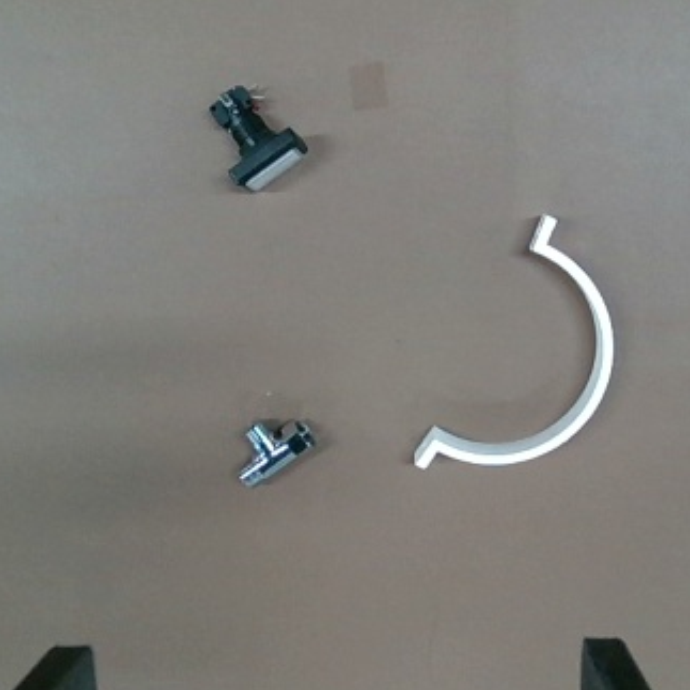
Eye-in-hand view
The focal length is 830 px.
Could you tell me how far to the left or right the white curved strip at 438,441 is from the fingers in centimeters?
4.0 to the right
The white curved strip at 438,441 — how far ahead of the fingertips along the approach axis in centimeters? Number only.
41.8
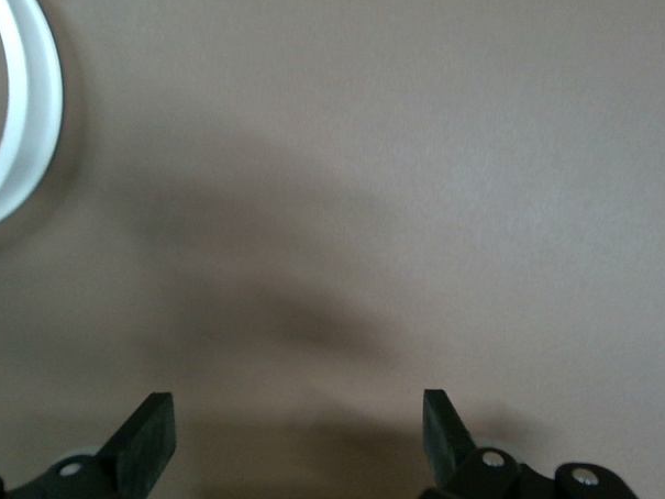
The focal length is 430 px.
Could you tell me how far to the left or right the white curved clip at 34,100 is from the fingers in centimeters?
12.3 to the left
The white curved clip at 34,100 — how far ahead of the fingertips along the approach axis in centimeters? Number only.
3.9
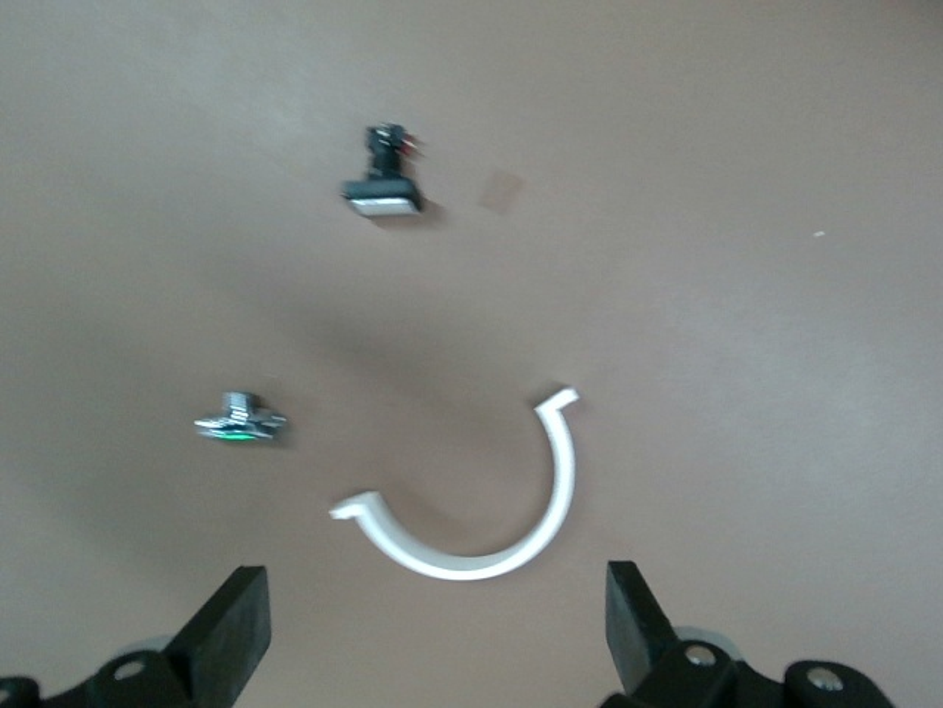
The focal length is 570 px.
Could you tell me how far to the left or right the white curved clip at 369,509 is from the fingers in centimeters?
6.9 to the left
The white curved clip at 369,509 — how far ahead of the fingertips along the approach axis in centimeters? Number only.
24.9
